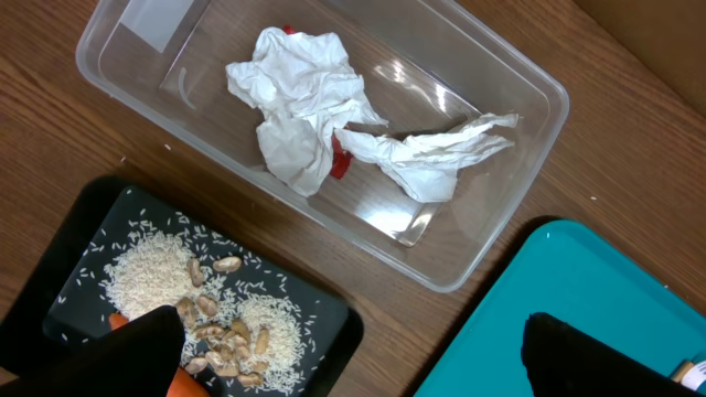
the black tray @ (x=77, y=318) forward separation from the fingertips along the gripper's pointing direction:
177 millimeters
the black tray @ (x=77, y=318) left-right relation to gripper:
Left
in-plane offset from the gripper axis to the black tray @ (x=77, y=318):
259 millimeters left, 172 millimeters down
